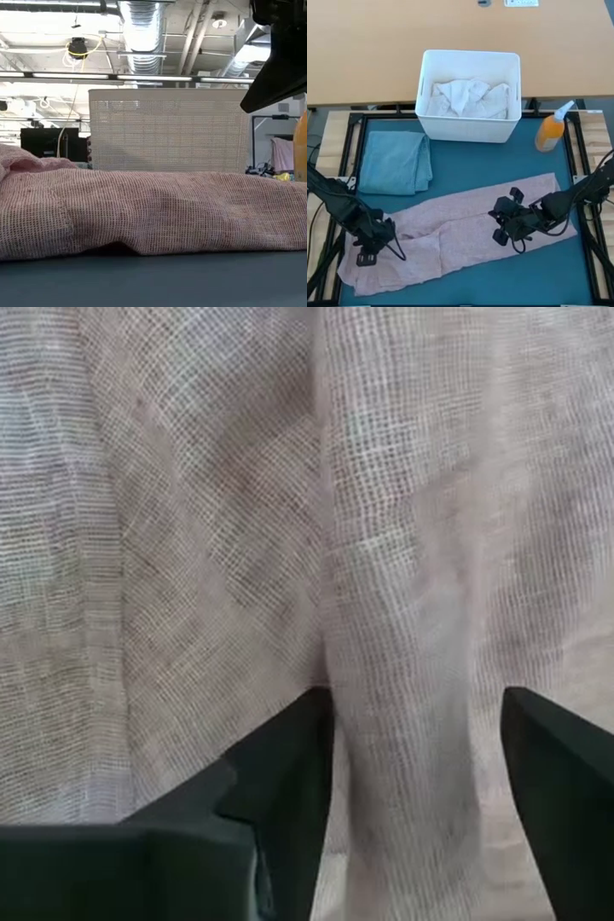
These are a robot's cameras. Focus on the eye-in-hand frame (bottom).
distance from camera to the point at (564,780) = 7.6cm
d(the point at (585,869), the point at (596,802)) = 1.1cm
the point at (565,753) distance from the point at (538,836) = 1.9cm
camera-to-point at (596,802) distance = 6.7cm
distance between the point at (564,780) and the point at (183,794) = 5.2cm
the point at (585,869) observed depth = 7.0cm
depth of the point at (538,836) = 8.5cm
